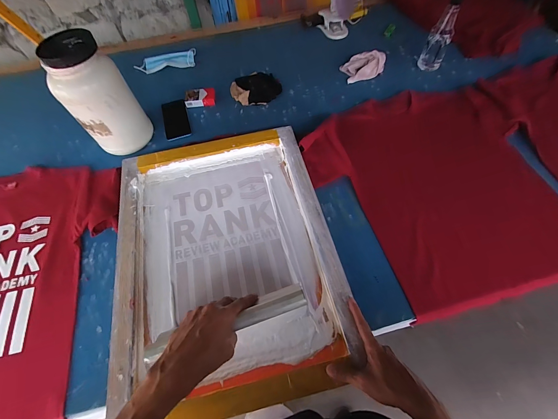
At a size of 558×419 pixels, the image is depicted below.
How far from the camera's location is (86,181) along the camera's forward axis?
2.347 feet

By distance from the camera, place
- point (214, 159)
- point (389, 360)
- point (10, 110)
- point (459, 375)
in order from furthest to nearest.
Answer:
point (459, 375) > point (10, 110) > point (214, 159) > point (389, 360)

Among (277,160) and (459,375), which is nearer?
(277,160)

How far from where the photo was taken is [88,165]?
0.750m

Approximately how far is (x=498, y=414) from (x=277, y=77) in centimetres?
166.9

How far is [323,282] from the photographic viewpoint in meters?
0.562

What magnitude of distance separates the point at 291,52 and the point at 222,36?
0.267 metres

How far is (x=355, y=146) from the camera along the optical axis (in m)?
0.726

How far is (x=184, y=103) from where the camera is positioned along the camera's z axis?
2.768 ft

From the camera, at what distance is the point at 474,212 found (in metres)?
0.591

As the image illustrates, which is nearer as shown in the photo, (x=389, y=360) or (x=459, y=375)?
(x=389, y=360)

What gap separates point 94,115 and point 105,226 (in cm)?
26.7

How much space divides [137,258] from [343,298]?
44.4 centimetres

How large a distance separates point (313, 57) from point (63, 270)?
983 mm

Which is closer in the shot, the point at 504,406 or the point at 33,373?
the point at 33,373

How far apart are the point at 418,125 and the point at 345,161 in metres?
0.249

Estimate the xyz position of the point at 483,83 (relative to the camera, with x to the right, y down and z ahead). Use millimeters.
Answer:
(592, -365, 775)

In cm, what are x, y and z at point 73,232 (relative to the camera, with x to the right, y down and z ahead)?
(-49.3, 5.4, 64.3)

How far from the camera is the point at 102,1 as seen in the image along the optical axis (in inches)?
42.45

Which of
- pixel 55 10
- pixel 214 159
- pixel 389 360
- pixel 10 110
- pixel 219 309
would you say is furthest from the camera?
pixel 55 10

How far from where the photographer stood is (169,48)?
100.5 cm

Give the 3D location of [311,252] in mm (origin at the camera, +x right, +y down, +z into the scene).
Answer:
(72, 95, 595)

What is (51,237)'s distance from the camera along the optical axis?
0.648 meters
